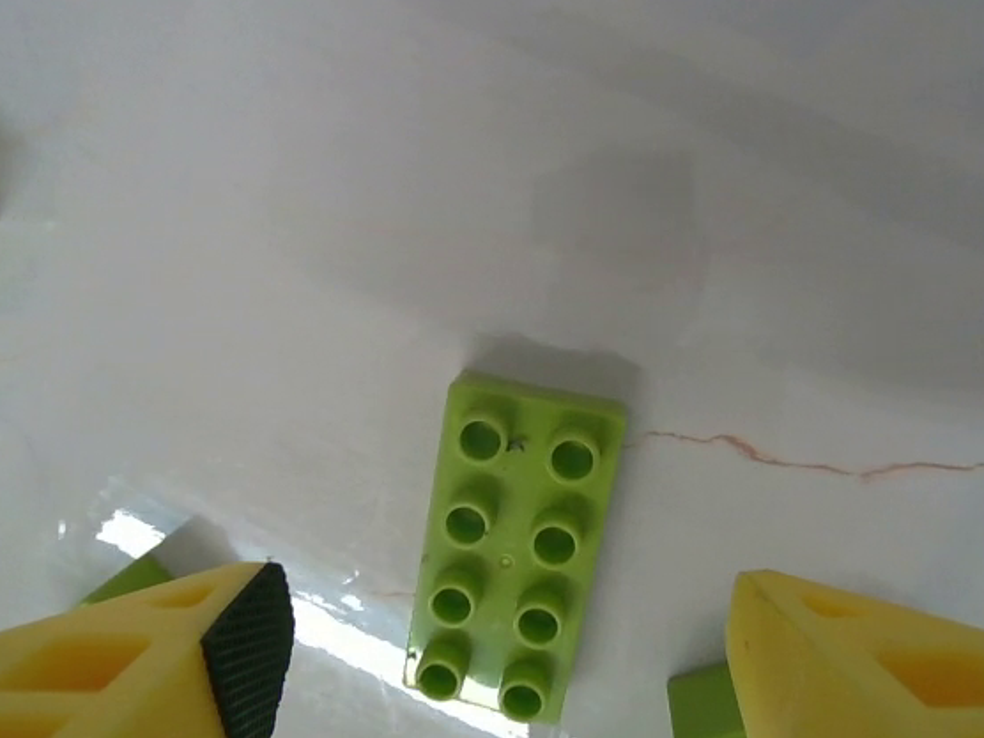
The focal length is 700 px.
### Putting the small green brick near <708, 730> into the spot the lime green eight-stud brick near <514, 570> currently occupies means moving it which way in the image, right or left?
left

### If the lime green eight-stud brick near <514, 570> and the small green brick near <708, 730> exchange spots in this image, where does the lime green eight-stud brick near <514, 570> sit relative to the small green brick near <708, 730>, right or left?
right

